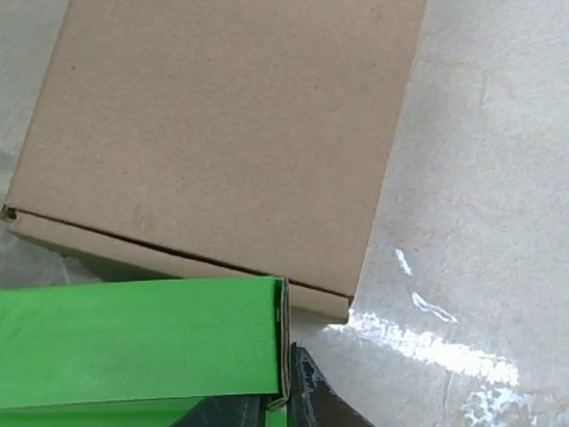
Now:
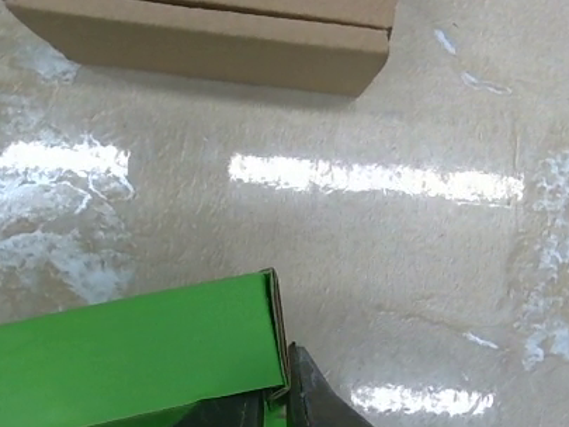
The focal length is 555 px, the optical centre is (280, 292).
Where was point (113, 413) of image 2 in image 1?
moved
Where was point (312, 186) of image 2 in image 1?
hidden
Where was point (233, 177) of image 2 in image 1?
hidden
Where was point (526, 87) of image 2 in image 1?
[470, 321]
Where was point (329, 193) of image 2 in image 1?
hidden
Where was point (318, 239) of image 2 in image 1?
hidden
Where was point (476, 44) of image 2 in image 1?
[432, 271]
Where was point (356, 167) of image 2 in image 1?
hidden
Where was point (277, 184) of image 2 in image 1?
hidden
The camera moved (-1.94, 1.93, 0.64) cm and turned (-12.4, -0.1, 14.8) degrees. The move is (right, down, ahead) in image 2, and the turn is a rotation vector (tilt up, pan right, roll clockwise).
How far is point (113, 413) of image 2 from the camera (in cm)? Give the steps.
Match in image 1: it moved, so can't triangulate
Estimated depth ≈ 10.6 cm
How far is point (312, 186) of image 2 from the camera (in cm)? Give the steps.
Match in image 1: hidden, so can't triangulate
Estimated depth ≈ 18.1 cm
